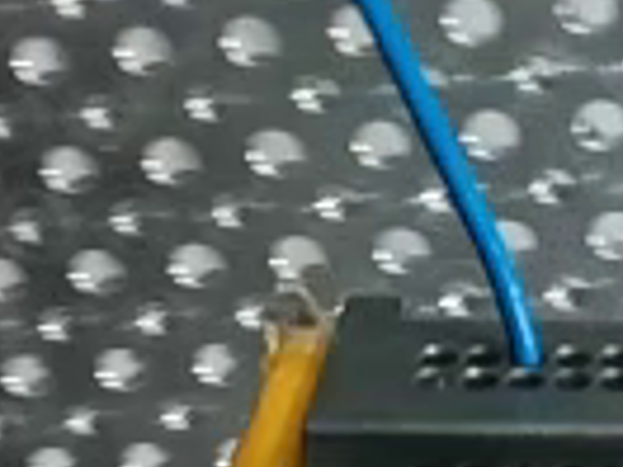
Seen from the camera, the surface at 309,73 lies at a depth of 26 centimetres.
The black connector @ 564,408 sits 11 centimetres from the camera.
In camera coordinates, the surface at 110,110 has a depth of 27 centimetres.
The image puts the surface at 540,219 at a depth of 27 centimetres.
